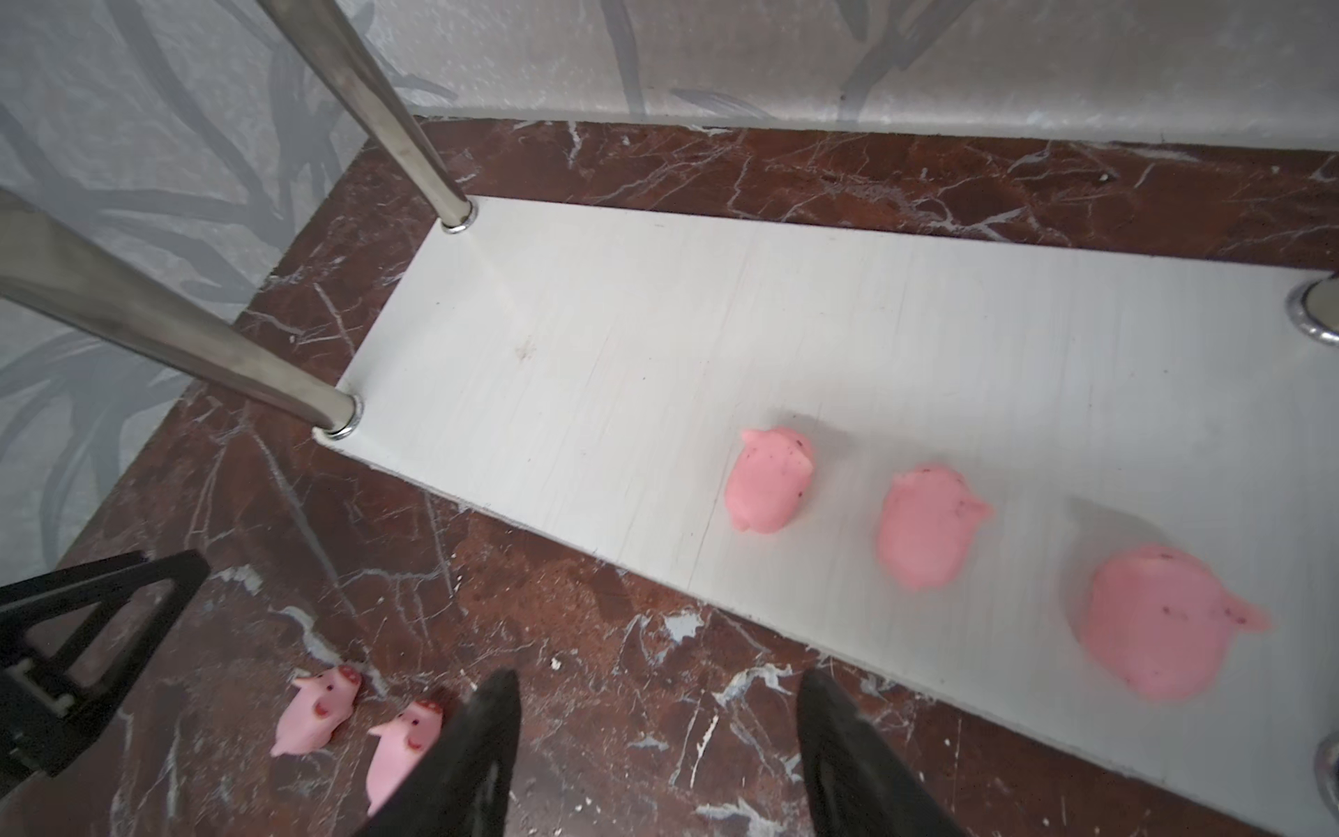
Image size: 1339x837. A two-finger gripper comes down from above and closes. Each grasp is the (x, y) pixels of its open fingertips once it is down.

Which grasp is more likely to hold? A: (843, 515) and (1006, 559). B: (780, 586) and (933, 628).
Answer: A

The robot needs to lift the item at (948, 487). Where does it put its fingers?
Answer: [[849, 511], [999, 559]]

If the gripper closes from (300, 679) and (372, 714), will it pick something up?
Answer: Yes

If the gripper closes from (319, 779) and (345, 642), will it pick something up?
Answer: Yes

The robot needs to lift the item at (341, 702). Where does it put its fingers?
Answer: [[301, 781], [356, 644]]

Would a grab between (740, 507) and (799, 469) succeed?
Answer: No

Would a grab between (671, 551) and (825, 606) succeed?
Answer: No

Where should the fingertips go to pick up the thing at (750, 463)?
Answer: [[715, 468], [831, 511]]

